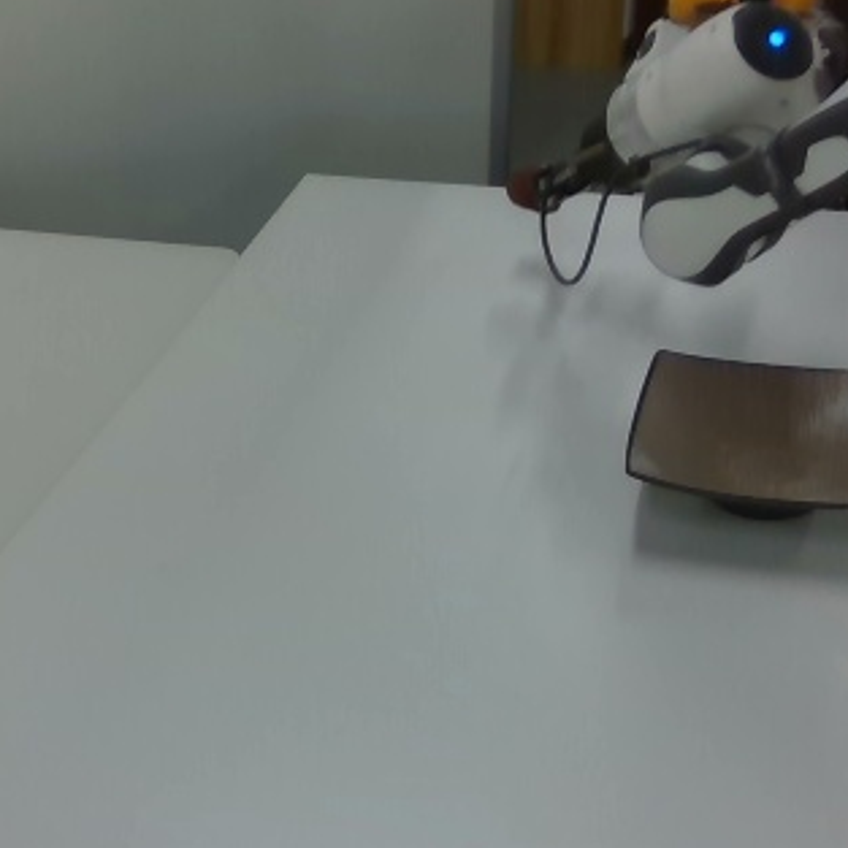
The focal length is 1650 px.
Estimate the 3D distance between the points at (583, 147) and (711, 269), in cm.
23.0
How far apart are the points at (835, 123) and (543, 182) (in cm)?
37.7
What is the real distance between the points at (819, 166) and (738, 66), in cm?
13.7
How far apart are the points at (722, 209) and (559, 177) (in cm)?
26.5
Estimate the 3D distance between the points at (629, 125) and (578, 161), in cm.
9.3
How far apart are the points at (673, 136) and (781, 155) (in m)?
0.182
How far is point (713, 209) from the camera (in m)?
1.294
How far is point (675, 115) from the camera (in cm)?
136.9
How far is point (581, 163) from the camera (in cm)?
150.8
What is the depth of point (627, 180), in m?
1.491
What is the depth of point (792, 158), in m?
1.221
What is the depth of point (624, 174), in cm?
148.3
